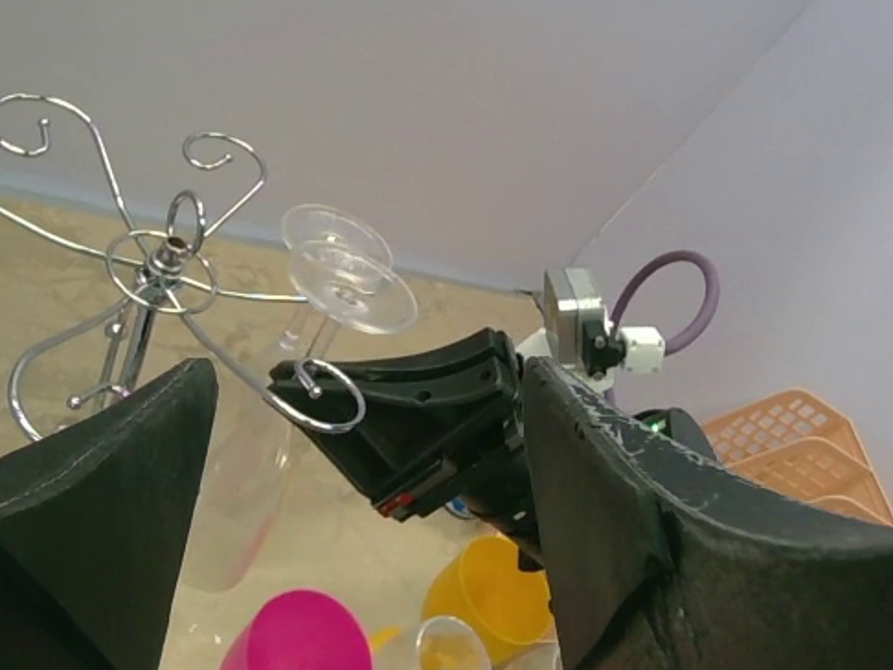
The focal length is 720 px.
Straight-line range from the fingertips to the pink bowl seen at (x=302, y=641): 37 cm.
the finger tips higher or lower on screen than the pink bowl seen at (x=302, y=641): Higher.
